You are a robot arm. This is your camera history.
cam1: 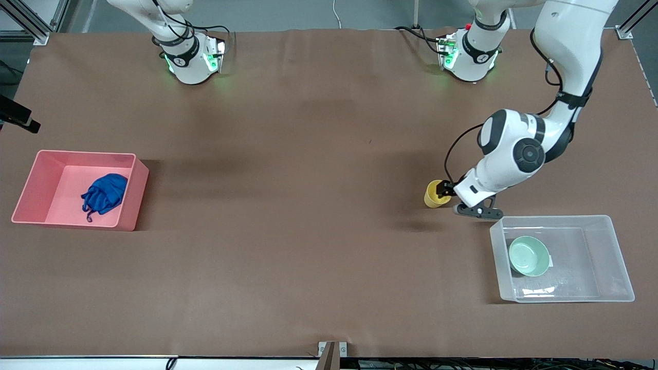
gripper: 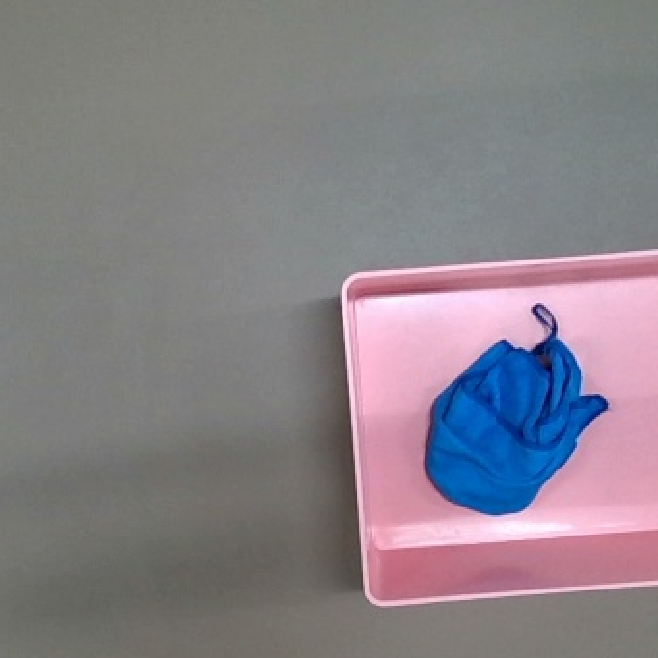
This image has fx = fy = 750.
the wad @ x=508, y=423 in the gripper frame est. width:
0.153 metres.
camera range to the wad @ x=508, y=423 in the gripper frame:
0.604 metres.
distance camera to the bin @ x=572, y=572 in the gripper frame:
0.574 metres.
